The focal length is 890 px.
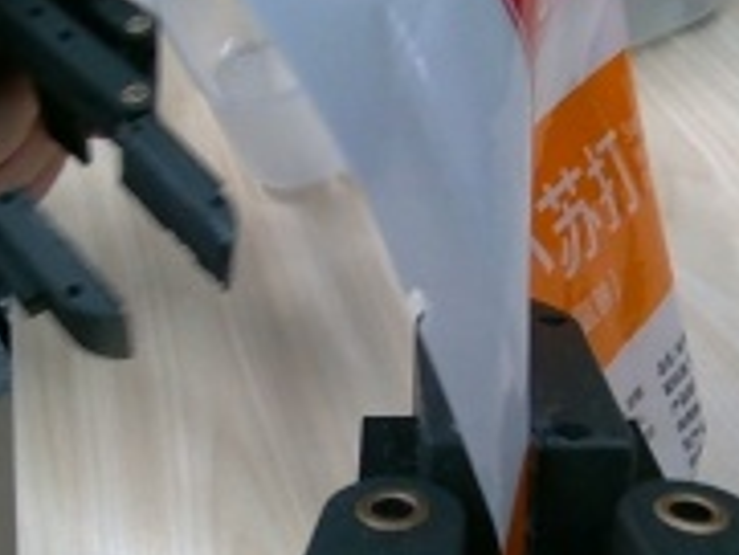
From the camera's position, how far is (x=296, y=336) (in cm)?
30.8

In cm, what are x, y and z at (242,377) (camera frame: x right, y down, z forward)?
(-4.2, 3.4, 30.1)

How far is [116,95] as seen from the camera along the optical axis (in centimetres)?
21.7

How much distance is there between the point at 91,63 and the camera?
0.220 metres

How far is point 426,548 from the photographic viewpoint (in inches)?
2.60

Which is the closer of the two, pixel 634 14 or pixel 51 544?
pixel 51 544

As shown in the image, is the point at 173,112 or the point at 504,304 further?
the point at 173,112

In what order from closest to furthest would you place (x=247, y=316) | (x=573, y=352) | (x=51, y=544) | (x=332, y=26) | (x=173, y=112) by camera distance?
(x=332, y=26) → (x=573, y=352) → (x=51, y=544) → (x=247, y=316) → (x=173, y=112)

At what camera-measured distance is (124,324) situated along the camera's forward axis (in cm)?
18.9

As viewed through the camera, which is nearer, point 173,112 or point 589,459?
point 589,459

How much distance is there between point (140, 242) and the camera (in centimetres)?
36.3

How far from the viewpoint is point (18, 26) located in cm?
22.5

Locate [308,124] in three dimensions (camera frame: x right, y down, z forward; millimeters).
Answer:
(-22, -56, 331)

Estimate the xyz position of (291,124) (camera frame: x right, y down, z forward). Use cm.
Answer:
(-2.8, -5.6, 32.7)

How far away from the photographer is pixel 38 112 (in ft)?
0.865

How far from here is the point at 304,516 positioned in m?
0.258

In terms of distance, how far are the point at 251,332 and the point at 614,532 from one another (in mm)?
251

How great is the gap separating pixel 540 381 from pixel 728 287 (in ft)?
0.707

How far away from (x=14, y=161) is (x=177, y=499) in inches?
4.41

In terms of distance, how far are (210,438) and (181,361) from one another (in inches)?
1.48

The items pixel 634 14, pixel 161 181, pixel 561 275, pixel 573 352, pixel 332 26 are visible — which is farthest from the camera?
pixel 634 14

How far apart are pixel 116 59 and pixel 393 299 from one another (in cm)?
12.8

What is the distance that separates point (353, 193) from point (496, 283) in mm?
277
